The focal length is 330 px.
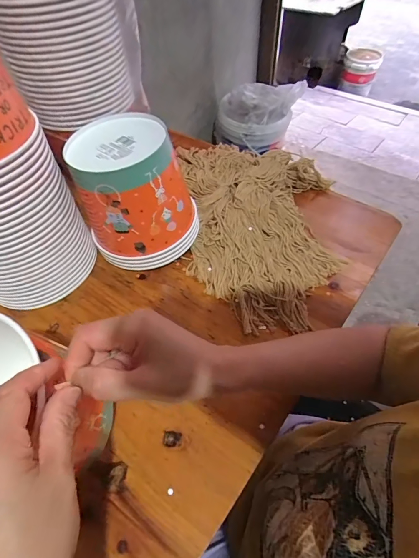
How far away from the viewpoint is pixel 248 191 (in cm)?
52.2

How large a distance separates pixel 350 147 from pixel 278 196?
1.829m

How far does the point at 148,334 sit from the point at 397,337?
0.249 m

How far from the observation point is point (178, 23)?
114.6 cm

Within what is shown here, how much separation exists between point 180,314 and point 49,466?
0.927ft

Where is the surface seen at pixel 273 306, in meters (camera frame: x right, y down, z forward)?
(0.085, 0.037, 0.442)

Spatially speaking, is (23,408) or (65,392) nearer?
(23,408)

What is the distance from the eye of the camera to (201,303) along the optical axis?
46.0 centimetres

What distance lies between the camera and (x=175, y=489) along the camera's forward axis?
33.4cm

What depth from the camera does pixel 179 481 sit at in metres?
0.339

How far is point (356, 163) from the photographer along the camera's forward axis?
1.827 m

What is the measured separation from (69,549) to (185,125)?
64.25 inches

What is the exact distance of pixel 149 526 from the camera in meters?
0.317

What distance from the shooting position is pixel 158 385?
236mm

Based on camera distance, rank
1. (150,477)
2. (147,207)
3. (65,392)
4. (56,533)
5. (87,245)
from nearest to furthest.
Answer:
(56,533), (65,392), (150,477), (147,207), (87,245)

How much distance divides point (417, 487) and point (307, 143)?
82.09 inches

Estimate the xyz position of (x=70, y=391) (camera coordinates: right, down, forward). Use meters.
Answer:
(-0.093, 0.075, 0.222)

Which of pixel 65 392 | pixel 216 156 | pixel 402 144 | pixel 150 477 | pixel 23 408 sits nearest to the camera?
pixel 23 408

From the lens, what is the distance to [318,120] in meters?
2.256

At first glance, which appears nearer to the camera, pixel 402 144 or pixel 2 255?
pixel 2 255

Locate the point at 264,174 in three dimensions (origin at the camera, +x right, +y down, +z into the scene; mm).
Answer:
(90, -172, 544)

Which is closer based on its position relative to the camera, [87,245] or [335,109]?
[87,245]

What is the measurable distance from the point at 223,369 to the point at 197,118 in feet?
4.919
